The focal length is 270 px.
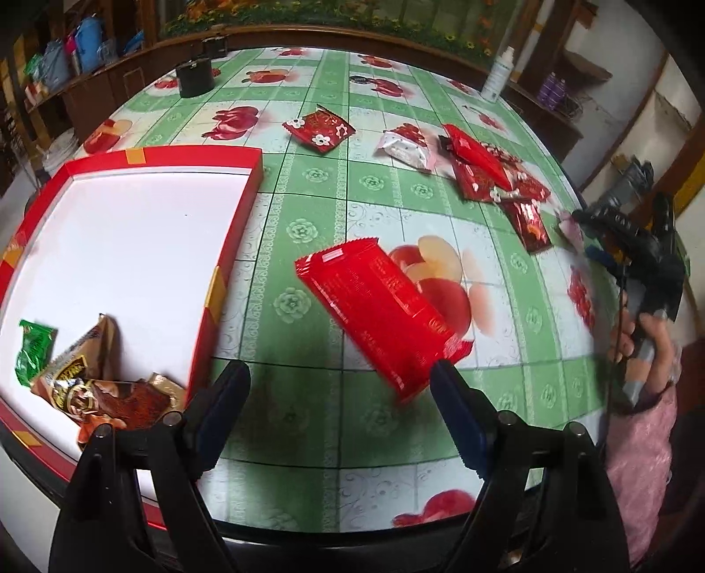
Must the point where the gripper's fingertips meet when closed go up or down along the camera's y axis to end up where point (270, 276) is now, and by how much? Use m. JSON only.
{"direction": "up", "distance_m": 0.043}

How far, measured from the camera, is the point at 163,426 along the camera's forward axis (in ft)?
0.20

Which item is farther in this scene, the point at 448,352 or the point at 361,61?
the point at 361,61

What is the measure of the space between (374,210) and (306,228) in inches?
2.34

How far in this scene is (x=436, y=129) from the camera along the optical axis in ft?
1.02

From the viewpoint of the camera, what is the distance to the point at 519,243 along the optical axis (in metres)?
0.23

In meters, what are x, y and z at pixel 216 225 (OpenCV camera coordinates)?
(-0.091, -0.047, 0.182)

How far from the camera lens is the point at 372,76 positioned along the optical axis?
0.39 m

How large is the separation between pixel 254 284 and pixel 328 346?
0.199 ft

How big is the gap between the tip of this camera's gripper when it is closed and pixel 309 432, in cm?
4.5

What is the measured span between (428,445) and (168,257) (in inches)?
8.21

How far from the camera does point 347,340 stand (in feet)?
0.53

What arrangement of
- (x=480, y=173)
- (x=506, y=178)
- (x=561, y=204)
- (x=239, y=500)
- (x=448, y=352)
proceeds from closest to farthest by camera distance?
(x=239, y=500)
(x=448, y=352)
(x=480, y=173)
(x=506, y=178)
(x=561, y=204)

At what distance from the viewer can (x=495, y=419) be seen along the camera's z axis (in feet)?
0.22

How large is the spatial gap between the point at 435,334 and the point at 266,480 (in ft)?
0.42

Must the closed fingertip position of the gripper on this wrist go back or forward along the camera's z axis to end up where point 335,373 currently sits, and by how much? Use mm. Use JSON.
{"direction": "forward", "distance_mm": 20}

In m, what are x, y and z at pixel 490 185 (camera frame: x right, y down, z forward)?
(0.151, -0.104, 0.229)

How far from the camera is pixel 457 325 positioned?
0.578ft

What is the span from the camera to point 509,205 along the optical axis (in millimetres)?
238

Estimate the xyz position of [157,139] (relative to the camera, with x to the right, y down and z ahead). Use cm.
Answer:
(-21.7, -17.8, 23.1)

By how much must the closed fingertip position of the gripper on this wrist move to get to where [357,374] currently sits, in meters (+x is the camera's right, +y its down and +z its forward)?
(0.010, 0.014, 0.021)

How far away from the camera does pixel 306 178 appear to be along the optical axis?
0.721ft

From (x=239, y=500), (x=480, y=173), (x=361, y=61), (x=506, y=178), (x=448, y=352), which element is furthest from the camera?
(x=361, y=61)

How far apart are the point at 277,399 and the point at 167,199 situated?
181 mm

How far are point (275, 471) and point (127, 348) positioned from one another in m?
0.12

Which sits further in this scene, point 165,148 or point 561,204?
point 561,204

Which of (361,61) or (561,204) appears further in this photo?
(361,61)
